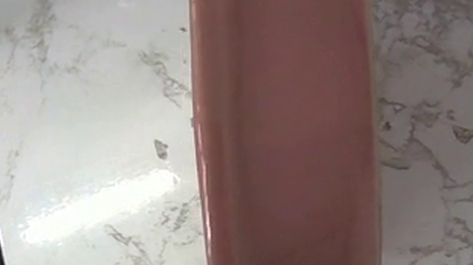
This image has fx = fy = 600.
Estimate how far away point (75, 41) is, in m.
0.318
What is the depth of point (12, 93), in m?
0.345
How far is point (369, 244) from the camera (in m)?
0.097
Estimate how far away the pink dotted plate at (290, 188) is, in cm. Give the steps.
True size ≈ 2.8 cm
Opposite edges: (202, 194), (376, 184)
Apparent size = √((376 − 202)² + (194 − 184)²) = 174 px
Depth = focal length × true size ÷ apparent size = 600 × 2.8 ÷ 174 = 9.7 cm
